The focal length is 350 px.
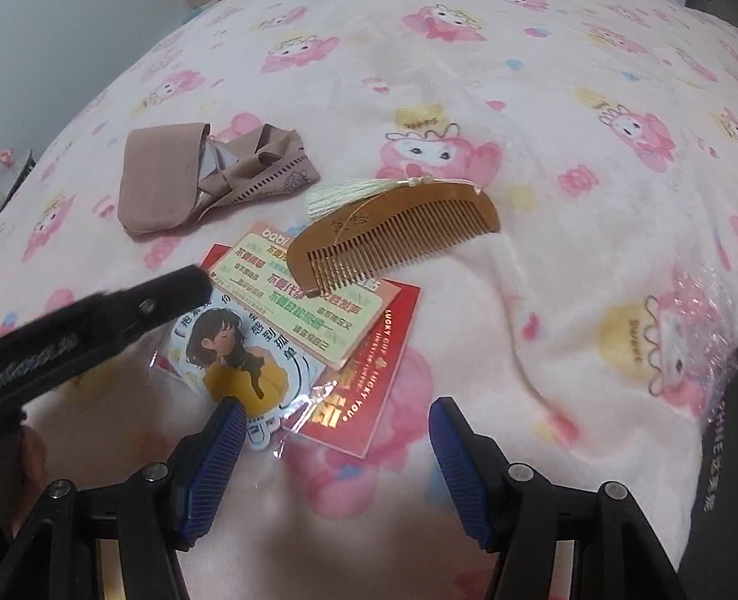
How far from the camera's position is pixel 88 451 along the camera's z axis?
0.500 ft

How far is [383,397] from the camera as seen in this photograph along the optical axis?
0.509 ft

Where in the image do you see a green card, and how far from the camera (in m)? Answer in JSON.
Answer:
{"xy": [306, 301], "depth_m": 0.184}

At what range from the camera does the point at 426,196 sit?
19.8 cm

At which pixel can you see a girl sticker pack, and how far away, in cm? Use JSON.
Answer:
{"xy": [232, 352], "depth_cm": 17.4}

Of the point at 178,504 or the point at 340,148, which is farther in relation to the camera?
the point at 340,148

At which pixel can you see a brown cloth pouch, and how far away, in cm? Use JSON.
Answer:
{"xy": [168, 181], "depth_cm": 20.9}

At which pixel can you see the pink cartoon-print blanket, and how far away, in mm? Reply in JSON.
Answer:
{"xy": [570, 89], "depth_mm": 233}

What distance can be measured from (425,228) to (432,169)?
1.83 inches

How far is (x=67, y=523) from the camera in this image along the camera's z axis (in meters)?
0.04

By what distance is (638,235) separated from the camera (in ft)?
0.55

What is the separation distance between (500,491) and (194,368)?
162 millimetres

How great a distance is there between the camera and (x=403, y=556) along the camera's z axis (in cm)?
12.3

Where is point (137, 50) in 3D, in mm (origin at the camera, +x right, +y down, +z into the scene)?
(-1103, -1264, 1138)

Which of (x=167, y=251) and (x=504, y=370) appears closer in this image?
(x=504, y=370)

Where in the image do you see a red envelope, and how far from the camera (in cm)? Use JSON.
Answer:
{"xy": [364, 376], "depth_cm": 16.1}

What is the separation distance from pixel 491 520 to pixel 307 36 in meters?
0.43

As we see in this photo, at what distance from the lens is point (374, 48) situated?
27.8cm

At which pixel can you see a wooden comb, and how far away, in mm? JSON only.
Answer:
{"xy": [392, 233], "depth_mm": 193}

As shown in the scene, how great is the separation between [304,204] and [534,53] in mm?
281

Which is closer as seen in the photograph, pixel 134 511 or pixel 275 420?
pixel 134 511

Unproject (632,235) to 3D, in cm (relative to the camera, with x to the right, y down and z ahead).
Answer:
(16.2, -4.0, 17.0)

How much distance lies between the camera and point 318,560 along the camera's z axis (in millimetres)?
128
